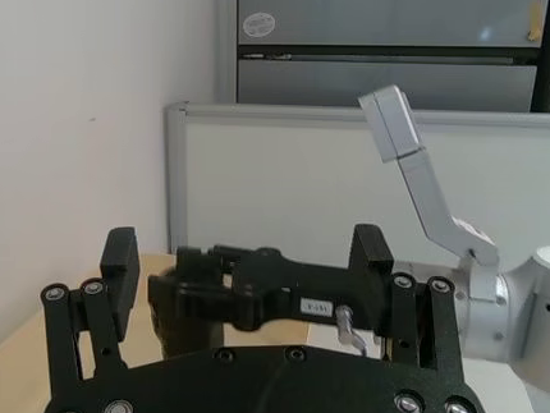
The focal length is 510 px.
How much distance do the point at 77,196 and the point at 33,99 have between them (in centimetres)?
13.8

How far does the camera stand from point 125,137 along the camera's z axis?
0.707m

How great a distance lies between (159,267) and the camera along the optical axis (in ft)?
1.912

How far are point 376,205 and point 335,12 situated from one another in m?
0.415

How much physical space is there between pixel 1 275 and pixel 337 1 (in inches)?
30.79

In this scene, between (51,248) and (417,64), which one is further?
(417,64)

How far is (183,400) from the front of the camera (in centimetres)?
10.7

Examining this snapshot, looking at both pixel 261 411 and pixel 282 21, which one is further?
pixel 282 21

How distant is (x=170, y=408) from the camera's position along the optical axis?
10.5cm

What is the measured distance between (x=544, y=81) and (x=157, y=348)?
0.852m

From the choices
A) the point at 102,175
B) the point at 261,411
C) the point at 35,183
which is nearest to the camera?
the point at 261,411

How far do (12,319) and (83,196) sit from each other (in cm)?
17.3

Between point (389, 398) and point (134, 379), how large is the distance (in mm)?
56

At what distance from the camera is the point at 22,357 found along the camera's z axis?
42.8 centimetres

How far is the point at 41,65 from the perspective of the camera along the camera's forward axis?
0.511 m

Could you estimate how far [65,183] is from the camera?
0.575 m

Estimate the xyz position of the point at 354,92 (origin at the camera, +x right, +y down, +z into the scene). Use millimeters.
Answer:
(159, -228, 1019)

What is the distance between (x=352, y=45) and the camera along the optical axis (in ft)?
3.264

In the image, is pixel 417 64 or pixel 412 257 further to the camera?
pixel 417 64

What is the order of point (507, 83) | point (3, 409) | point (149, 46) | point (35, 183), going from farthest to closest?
point (507, 83) > point (149, 46) > point (35, 183) > point (3, 409)

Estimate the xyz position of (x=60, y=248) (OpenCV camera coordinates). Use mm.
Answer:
(-251, 50, 576)

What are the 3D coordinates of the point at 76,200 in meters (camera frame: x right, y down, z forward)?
(-0.242, -0.008, 0.599)

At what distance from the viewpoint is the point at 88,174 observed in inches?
24.39
